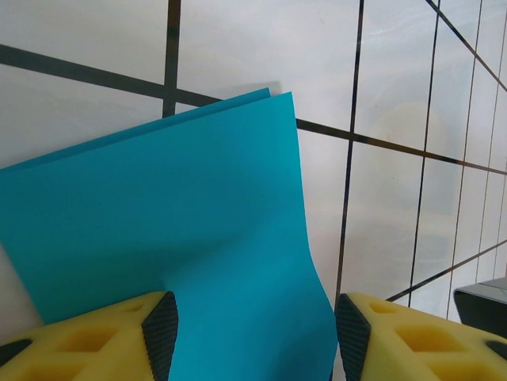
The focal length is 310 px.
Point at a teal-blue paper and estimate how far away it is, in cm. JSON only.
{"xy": [188, 209], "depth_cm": 9.8}
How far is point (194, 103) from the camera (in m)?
0.097
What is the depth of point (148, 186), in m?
0.089
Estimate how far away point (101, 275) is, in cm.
8.2
